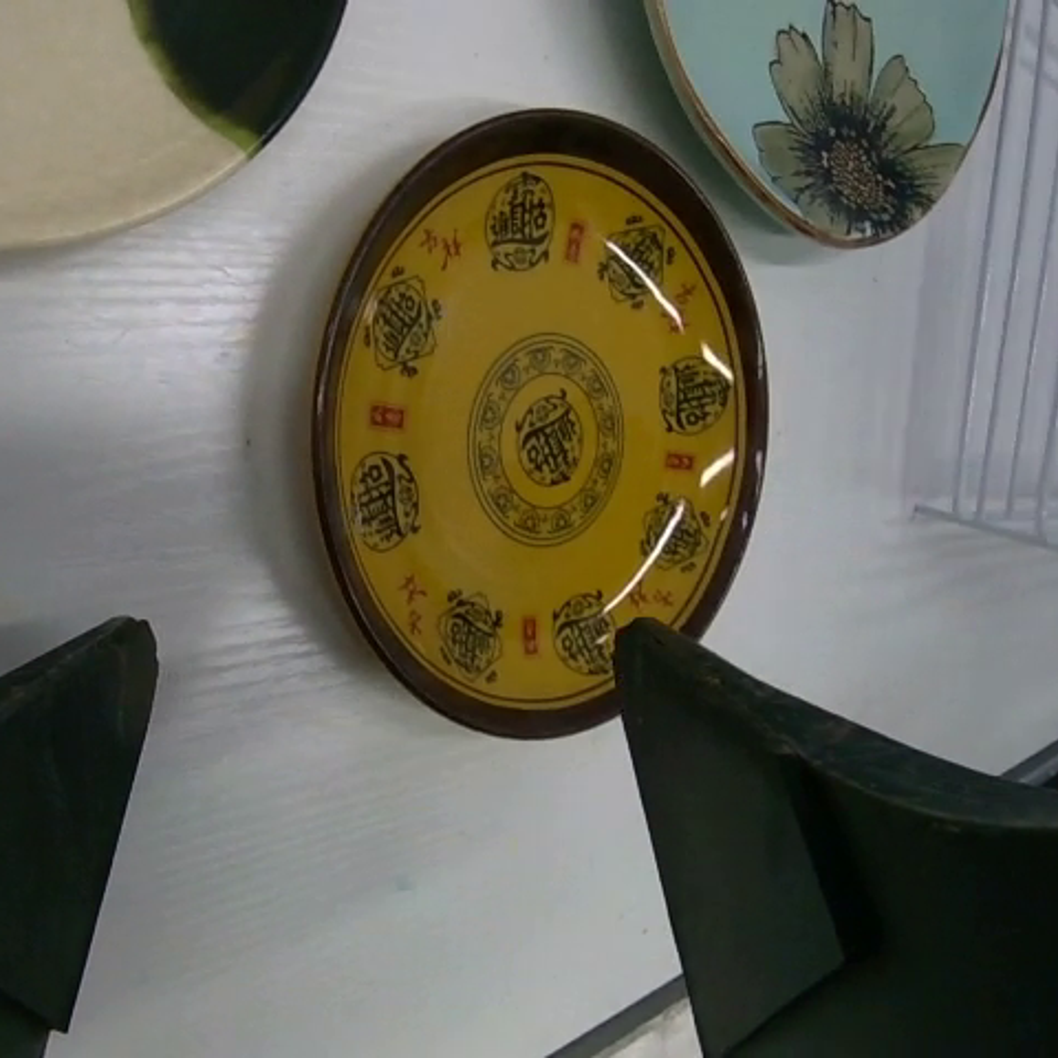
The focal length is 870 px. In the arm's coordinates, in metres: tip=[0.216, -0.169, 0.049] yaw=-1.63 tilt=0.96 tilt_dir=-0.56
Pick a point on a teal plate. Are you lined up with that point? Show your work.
Teal plate: pixel (840, 109)
Spot straight below the gripper: (275, 602)
Gap right in the picture ≈ 0.193 m
Gap up in the picture ≈ 0.141 m
Picture right, in the arm's axes = (cos(yaw), sin(yaw)) = (cos(-1.63), sin(-1.63)) = (-0.059, -0.998)
Picture up, in the arm's axes = (-sin(yaw), cos(yaw)) = (0.998, -0.059)
Move = gap right × picture right + gap up × picture up = 0.193 × (-0.059, -0.998) + 0.141 × (0.998, -0.059) = (0.129, -0.201) m
Goal = tip + move = (0.216, -0.169) + (0.129, -0.201) = (0.345, -0.370) m
Length of the move = √(0.129² + (-0.201)²) = 0.239 m
Lined up (within 0.02 m)? 0.239 ≥ 0.02, so no
